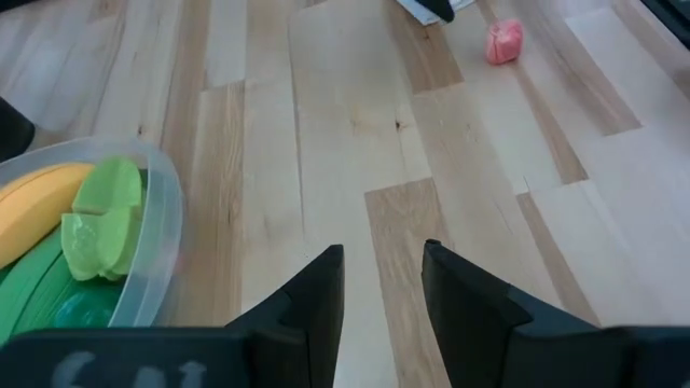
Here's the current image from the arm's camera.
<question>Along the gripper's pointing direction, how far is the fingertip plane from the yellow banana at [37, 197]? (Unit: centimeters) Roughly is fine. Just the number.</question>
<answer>9</answer>
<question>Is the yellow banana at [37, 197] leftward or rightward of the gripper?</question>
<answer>left</answer>
